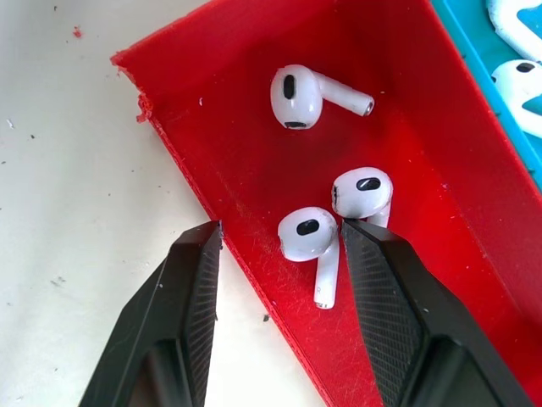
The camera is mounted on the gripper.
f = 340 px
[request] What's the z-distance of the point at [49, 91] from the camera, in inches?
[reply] Approximately 5.2 inches
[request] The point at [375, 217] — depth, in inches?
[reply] Approximately 4.2 inches
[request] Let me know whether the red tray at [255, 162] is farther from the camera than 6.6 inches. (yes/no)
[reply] No
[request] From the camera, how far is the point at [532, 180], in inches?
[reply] Approximately 3.8 inches
